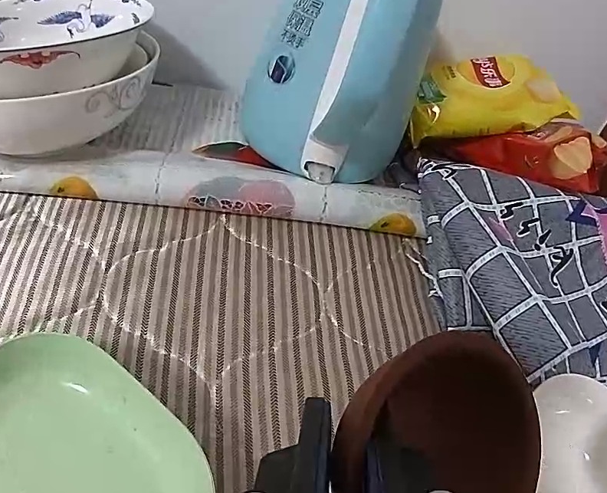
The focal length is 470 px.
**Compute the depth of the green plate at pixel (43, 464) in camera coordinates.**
around 186 millimetres

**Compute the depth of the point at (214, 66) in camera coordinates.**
around 459 millimetres

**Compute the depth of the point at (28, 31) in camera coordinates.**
around 351 millimetres

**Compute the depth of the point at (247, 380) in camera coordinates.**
around 261 millimetres

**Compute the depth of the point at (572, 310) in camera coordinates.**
around 329 millimetres

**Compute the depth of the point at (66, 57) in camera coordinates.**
around 268 millimetres

